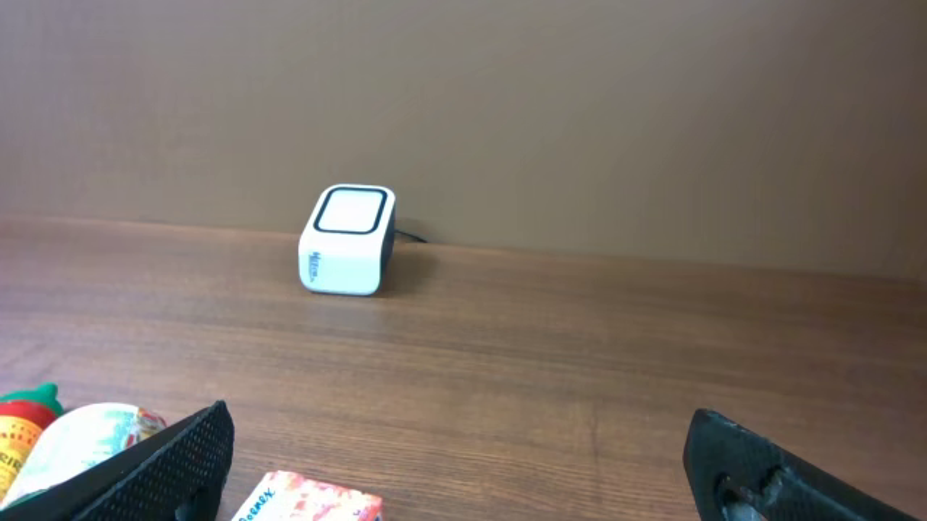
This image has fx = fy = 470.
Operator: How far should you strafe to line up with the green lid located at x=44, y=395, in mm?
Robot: 277 mm left
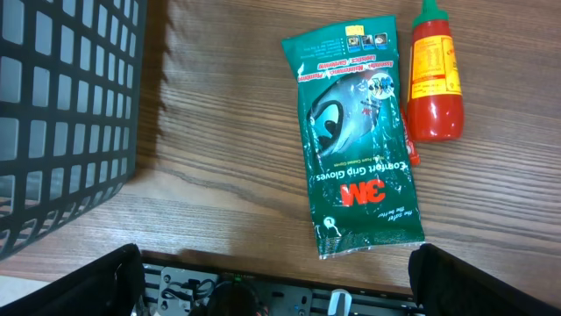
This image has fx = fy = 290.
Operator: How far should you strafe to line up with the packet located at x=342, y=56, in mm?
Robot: 73 mm right
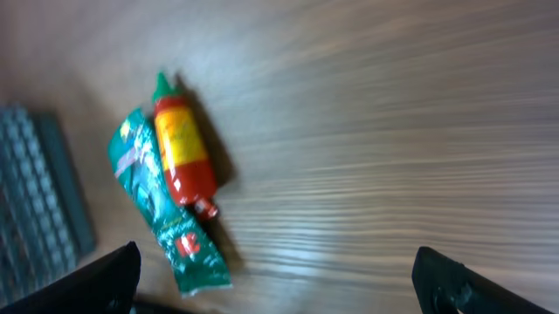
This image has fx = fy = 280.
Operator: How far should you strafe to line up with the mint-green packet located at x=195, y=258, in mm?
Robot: 128 mm left
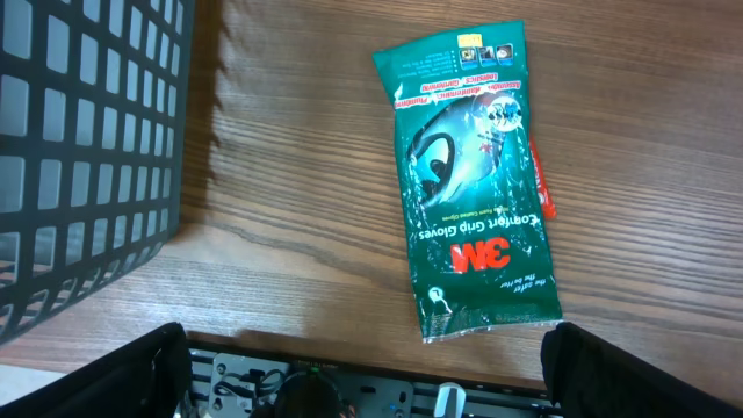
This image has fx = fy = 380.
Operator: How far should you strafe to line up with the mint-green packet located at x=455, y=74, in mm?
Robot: 75 mm right
